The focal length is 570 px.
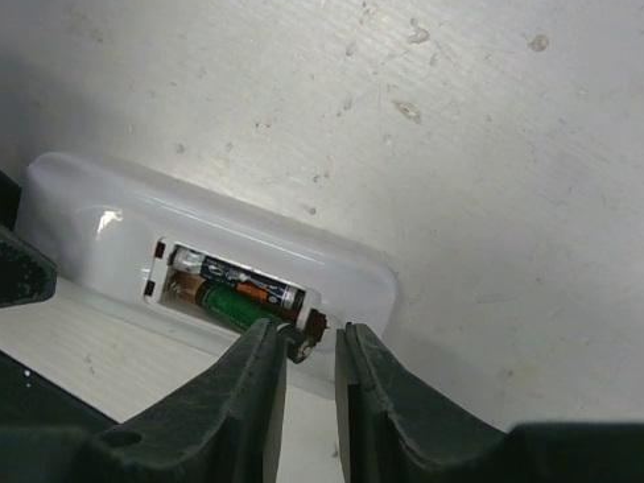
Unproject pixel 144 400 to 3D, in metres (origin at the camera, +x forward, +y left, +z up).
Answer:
(0.219, 0.068, -0.061)

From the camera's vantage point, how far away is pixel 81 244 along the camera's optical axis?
0.188 meters

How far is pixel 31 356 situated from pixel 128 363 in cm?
4.1

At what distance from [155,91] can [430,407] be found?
15.5 cm

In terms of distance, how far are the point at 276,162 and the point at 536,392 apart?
0.391 ft

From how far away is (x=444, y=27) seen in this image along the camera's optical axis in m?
0.182

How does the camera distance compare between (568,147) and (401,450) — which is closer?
(401,450)

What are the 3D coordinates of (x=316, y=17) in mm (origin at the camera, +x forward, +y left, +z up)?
(187, 2, 72)

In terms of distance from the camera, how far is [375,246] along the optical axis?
7.72 inches

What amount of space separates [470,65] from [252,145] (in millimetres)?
76

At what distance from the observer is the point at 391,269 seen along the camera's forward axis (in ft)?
0.642

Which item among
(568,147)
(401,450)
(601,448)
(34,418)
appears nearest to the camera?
(601,448)

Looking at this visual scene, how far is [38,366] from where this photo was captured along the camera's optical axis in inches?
8.77

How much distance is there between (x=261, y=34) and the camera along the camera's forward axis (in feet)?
0.626

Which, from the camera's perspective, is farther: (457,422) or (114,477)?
(457,422)

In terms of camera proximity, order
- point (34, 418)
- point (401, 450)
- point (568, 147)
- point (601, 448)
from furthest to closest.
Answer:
1. point (34, 418)
2. point (568, 147)
3. point (401, 450)
4. point (601, 448)

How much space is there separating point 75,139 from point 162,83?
3.9 cm

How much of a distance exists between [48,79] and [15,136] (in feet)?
0.081

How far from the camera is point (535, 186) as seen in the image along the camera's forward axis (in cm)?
18.6

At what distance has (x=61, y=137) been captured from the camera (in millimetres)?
206

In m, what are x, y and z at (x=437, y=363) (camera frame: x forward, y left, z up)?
(0.199, -0.040, -0.043)

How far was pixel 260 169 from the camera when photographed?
0.198 meters

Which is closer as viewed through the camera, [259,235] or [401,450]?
[401,450]
